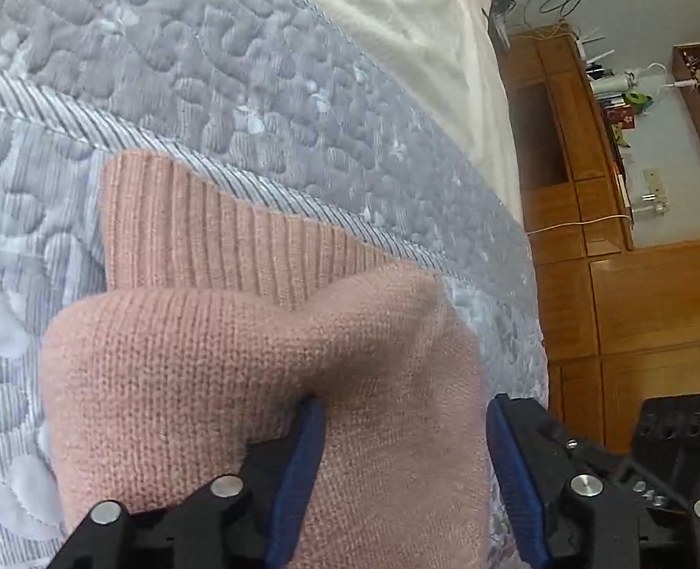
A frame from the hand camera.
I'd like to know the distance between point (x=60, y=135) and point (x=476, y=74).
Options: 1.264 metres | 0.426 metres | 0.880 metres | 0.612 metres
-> 0.612 metres
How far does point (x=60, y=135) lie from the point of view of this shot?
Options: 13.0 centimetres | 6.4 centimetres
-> 13.0 centimetres
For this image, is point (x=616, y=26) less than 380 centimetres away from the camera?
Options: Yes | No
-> Yes
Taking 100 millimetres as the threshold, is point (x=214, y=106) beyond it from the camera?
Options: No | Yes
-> Yes
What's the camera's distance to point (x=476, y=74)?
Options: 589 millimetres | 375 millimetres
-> 589 millimetres
